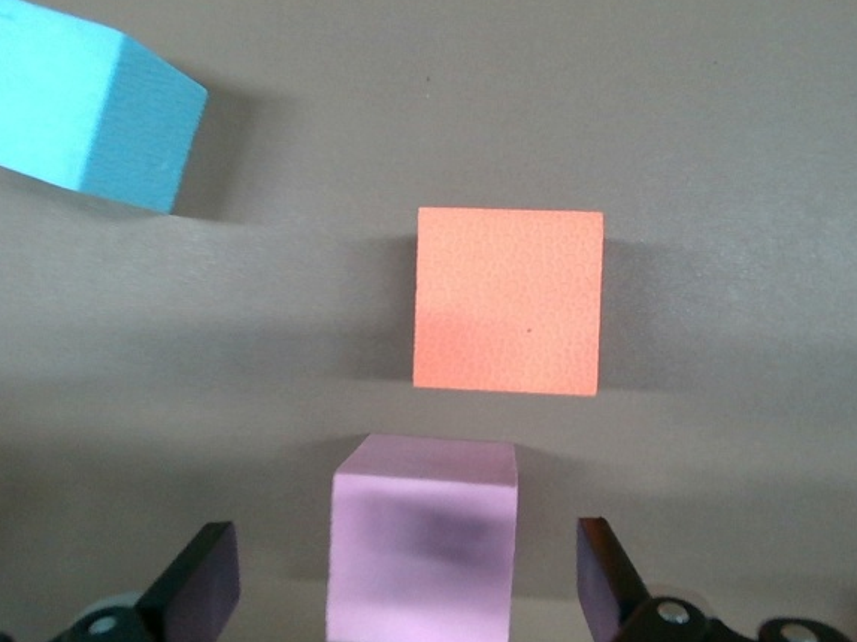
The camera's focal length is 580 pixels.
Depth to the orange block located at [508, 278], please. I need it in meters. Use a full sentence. The camera sees the orange block located at [508, 278] at a depth of 0.182 meters.
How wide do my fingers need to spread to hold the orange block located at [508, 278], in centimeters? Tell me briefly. The orange block located at [508, 278] measures 5.7 centimeters across.
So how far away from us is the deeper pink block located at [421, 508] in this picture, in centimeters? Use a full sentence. The range from the camera to the deeper pink block located at [421, 508] is 18.5 centimeters.
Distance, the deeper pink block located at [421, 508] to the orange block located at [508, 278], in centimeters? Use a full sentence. The distance from the deeper pink block located at [421, 508] to the orange block located at [508, 278] is 7.8 centimeters.
